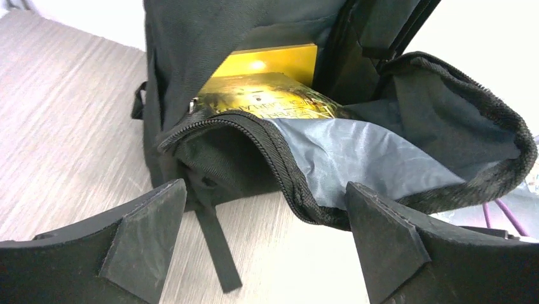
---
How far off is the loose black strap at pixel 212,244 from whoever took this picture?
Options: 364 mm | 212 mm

364 mm

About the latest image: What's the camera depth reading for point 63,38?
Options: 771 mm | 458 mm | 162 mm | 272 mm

458 mm

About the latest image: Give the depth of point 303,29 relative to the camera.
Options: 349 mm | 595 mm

349 mm

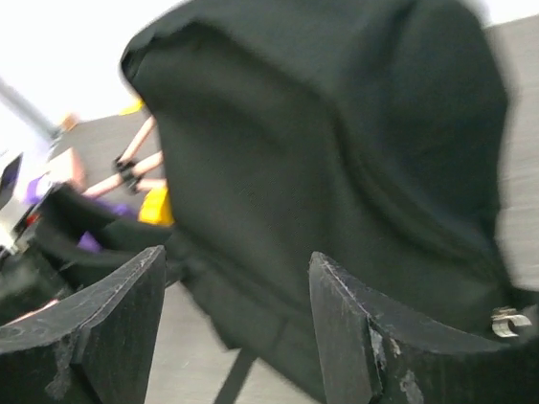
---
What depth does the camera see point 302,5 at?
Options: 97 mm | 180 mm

180 mm

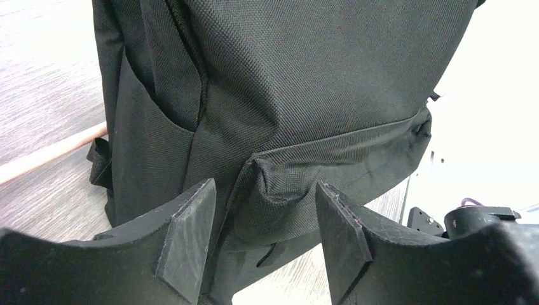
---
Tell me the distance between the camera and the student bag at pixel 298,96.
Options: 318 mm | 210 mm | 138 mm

138 mm

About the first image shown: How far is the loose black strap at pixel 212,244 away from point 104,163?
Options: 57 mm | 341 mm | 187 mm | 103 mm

187 mm

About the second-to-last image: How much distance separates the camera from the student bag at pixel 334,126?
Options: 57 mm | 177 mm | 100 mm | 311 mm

177 mm

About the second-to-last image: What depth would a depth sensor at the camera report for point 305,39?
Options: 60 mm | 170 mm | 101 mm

170 mm

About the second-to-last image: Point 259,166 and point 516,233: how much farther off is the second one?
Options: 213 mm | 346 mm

213 mm

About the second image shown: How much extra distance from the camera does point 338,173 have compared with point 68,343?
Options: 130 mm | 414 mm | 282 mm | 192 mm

130 mm

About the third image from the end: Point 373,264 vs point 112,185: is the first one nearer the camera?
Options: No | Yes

Yes

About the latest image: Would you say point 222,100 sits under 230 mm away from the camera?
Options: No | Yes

Yes

